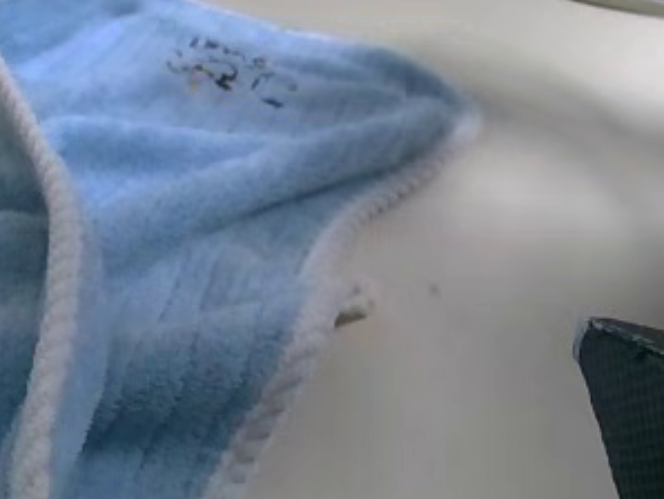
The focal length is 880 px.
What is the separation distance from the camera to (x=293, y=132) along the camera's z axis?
0.345m

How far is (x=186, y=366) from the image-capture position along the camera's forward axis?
0.645 ft

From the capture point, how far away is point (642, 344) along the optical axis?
0.096 m

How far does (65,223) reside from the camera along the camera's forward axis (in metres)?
0.199

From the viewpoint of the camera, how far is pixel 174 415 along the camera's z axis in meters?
0.195

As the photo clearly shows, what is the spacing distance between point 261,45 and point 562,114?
15.1 cm

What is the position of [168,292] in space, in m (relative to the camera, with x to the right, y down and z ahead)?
(-0.045, 0.012, 0.240)

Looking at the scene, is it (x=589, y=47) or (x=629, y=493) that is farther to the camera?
(x=589, y=47)

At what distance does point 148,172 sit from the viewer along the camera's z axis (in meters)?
0.292

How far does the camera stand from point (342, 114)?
0.370 m

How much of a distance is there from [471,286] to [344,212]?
0.159 ft

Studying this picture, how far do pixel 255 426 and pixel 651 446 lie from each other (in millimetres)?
124

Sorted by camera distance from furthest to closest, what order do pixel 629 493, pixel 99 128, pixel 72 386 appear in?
pixel 99 128
pixel 72 386
pixel 629 493

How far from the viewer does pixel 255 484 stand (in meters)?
0.207

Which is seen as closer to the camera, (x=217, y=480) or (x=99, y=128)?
(x=217, y=480)

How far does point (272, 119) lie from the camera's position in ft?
1.149

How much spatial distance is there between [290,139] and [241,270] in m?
0.084

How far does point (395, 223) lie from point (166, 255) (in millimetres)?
98

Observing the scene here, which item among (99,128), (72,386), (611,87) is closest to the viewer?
(72,386)

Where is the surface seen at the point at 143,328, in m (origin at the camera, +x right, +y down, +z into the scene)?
(-0.048, 0.020, 0.222)

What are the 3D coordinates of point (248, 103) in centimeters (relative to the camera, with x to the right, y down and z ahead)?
(-3.4, -5.9, 35.6)

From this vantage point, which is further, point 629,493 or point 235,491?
point 235,491

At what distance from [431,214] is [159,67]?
12.7 centimetres
